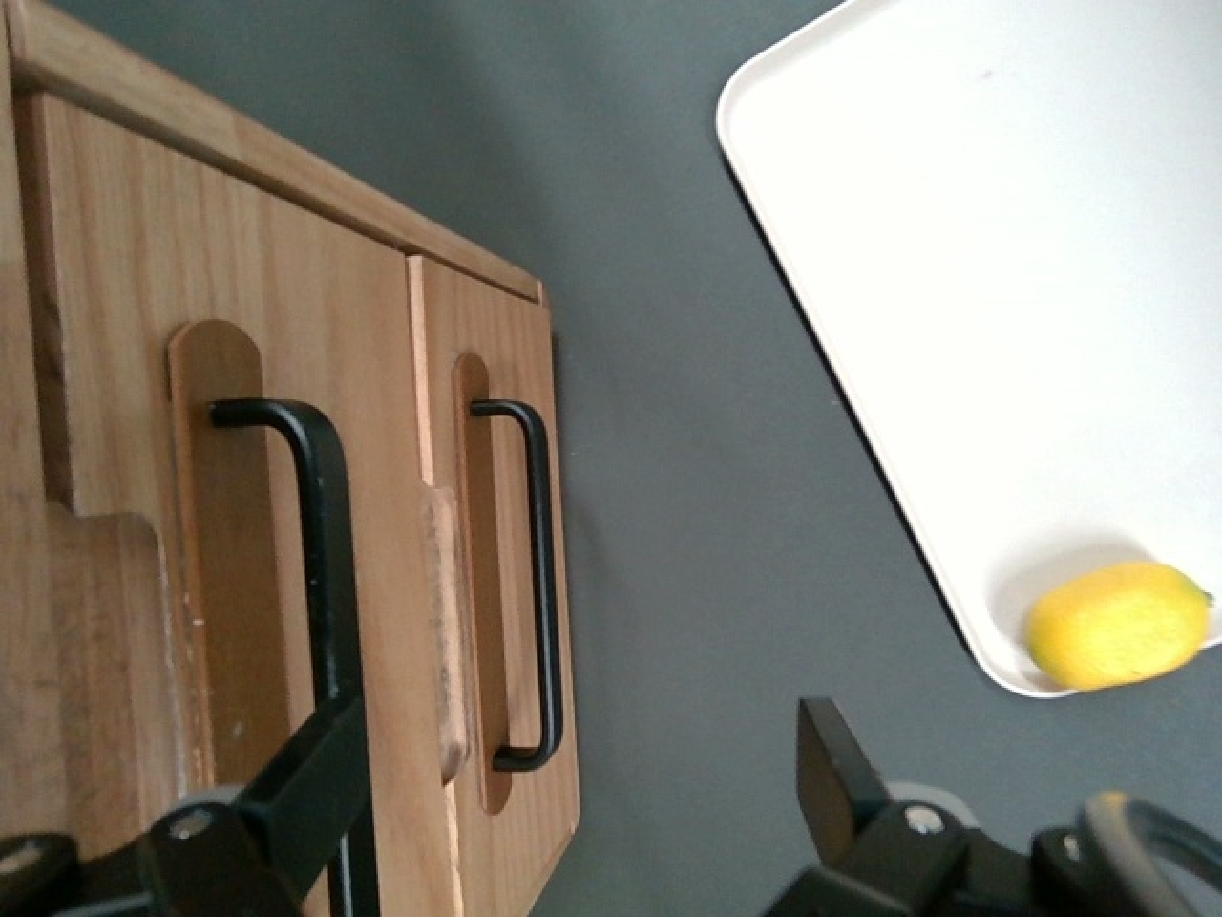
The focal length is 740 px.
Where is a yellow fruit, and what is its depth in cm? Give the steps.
Location: (1127, 621)
Opposite edges: (1105, 567), (1133, 680)
Apparent size = √((1133 - 1105)² + (680 - 567)²) = 116 px
Actual size ≈ 5.4 cm
Depth = focal length × actual size / apparent size = 740 × 5.4 / 116 = 34.4 cm
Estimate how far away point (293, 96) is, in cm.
49.6
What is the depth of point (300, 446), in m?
0.187
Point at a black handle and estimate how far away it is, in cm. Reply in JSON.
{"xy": [510, 759], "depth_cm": 33.6}
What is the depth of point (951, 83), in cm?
38.8
